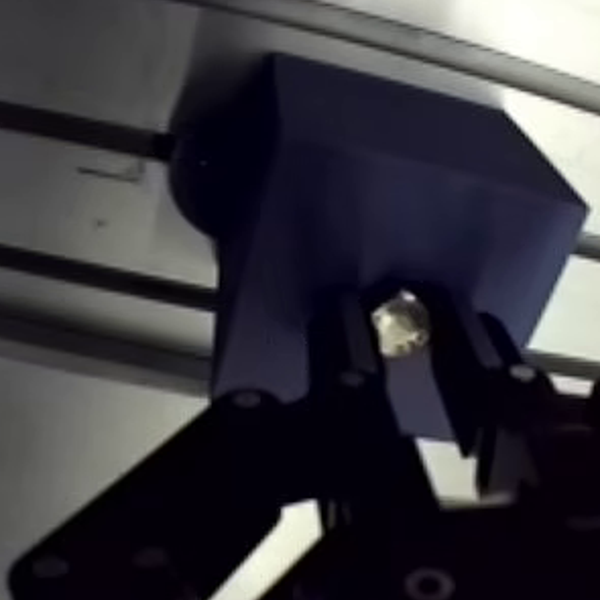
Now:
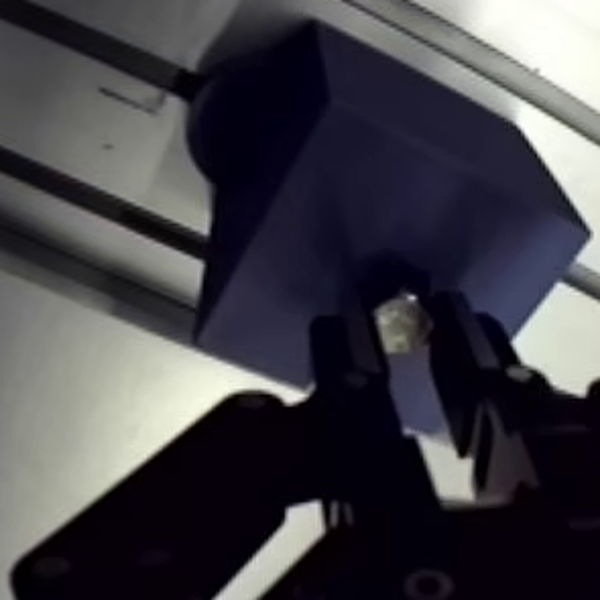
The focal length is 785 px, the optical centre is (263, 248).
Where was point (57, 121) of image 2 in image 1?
[45, 208]
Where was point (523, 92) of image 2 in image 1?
[507, 78]
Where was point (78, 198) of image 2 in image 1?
[86, 277]
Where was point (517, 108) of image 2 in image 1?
[503, 96]
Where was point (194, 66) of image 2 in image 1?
[165, 126]
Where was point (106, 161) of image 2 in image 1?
[102, 237]
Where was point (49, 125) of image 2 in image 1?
[39, 213]
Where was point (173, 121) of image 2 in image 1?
[158, 184]
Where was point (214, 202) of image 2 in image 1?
[217, 254]
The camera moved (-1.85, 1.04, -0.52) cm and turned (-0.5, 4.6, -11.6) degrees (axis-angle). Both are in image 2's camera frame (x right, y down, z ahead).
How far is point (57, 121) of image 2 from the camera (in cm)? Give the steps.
Match in image 1: (45, 208)
Lens distortion: too large to triangulate
Depth by eye ≈ 24.3 cm
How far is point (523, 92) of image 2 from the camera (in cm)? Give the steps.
Match in image 1: (507, 78)
Lens distortion: too large to triangulate
Depth by eye ≈ 24.2 cm
